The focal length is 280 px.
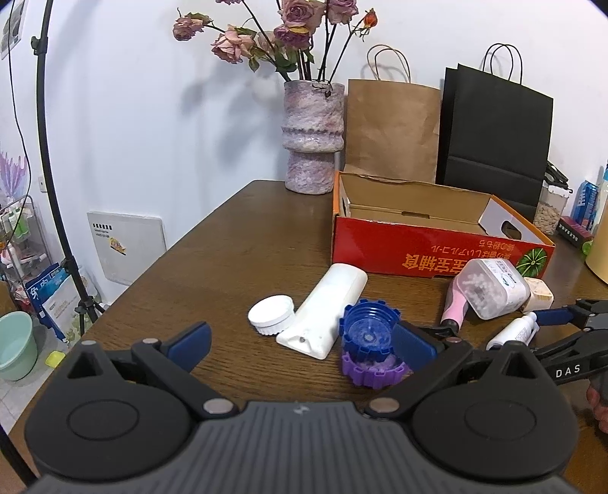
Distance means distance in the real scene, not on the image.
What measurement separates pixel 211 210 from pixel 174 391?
0.795m

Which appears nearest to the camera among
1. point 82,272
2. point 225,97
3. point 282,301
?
point 282,301

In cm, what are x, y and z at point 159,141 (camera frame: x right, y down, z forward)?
(-42.9, -33.8, 72.6)

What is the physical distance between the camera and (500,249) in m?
0.299

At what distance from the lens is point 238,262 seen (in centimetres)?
35.8

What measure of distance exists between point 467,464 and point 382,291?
28.4 cm

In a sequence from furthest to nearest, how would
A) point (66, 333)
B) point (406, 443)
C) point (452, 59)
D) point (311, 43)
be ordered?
point (66, 333) → point (452, 59) → point (311, 43) → point (406, 443)

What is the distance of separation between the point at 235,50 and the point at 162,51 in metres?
0.419

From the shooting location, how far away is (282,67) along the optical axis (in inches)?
18.70

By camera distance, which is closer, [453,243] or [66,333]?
[453,243]

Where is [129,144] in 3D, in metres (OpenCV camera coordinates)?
(-0.561, -0.356, 0.749)

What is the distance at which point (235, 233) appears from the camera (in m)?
0.428

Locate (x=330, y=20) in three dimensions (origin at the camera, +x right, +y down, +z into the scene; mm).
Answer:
(48, -402, 366)

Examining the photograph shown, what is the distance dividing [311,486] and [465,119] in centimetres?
61.4

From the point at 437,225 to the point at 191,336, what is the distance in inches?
19.54

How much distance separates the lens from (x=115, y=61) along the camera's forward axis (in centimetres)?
60.9

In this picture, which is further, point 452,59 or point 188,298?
point 452,59

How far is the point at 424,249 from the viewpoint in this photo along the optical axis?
0.315 m

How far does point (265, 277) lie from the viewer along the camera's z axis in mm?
330

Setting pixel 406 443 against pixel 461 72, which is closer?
pixel 406 443

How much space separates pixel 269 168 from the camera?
2.330 feet

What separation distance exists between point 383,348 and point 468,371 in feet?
0.389

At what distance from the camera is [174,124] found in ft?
2.276
